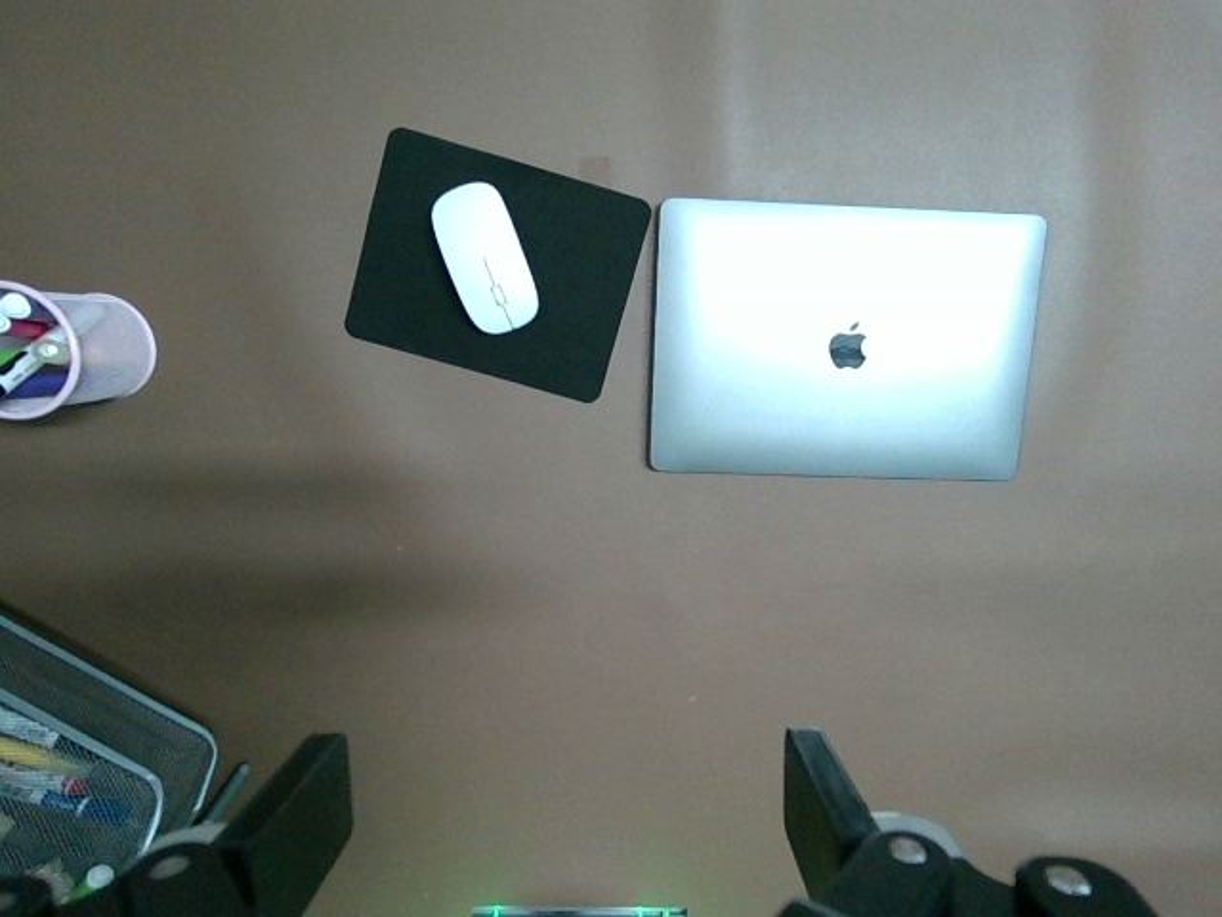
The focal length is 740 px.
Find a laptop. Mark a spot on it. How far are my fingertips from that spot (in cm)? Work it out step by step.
Where the fingertips would meet: pixel (570, 746), depth ≈ 16.4 cm
Laptop: pixel (837, 342), depth ≈ 58.6 cm
Forward = object depth - fingertip depth = 58.6 - 16.4 = 42.2 cm
Right of the fingertips ≈ 18.5 cm
Down from the fingertips ≈ -16.0 cm
Straight-line distance = sqrt(forward^2 + right^2 + down^2) = sqrt(42.2^2 + 18.5^2 + (-16.0)^2) = 48.8 cm
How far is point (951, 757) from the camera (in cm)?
65.8
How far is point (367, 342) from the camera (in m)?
0.58
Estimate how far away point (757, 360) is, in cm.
58.7
